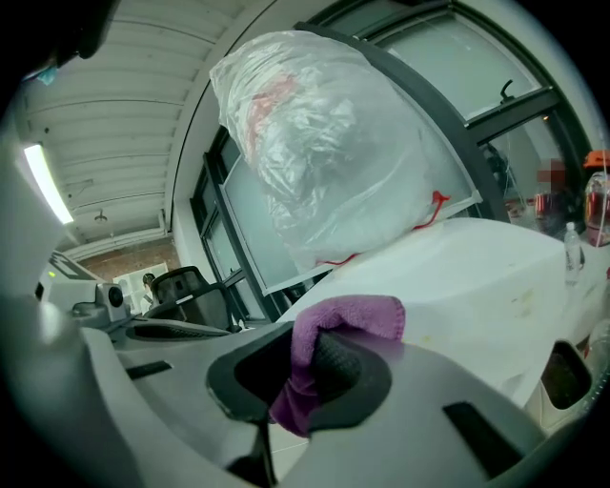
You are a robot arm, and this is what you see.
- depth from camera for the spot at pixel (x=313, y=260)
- Around 0.20 meters
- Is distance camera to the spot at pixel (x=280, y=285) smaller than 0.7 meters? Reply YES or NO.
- NO
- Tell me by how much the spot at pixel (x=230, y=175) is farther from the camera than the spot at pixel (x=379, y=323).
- Around 1.24 meters
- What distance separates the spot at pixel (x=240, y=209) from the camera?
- Around 1.31 meters
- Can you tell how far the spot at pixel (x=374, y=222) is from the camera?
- Around 0.13 meters
